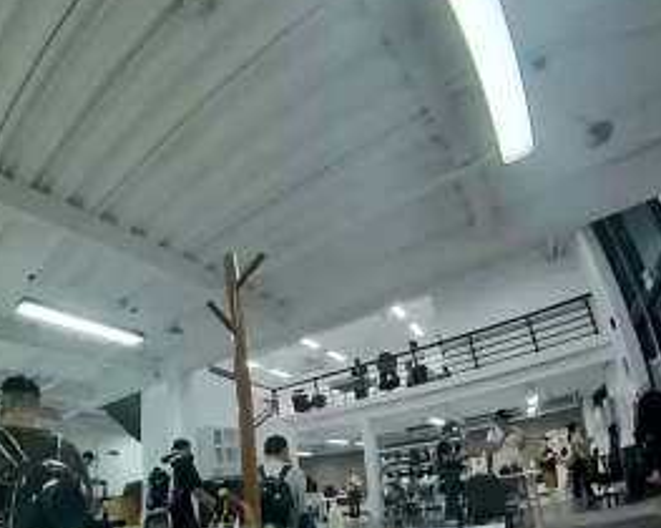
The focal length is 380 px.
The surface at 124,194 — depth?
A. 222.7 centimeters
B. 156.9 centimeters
A.
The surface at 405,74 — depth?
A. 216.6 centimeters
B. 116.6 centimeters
A.
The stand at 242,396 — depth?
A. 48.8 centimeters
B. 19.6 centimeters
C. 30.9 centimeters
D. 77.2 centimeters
D.
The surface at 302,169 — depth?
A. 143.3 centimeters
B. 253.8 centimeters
B.
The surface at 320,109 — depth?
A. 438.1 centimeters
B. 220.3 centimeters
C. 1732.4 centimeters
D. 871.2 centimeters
B.
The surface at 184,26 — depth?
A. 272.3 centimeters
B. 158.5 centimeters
B.
